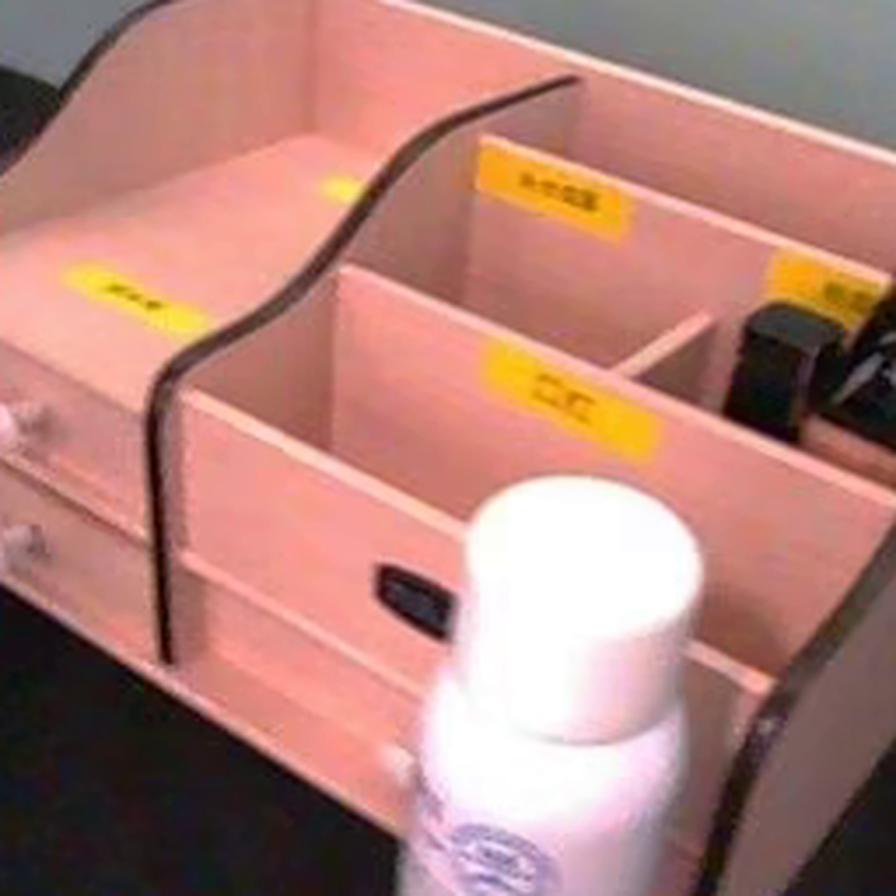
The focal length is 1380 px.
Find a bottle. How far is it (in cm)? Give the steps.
Position in the image: (551, 764)
Endpoints: (414, 812), (660, 853)
Size in pixels = sqrt((660 - 414)^2 + (853 - 812)^2) = 249 px
True size: about 4.0 cm
Distance = focal length * true size / size in pixels = 1380 * 4.0 / 249 = 22.2 cm
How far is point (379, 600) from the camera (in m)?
0.316
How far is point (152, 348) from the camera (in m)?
0.357
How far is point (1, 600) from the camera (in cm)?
39.8
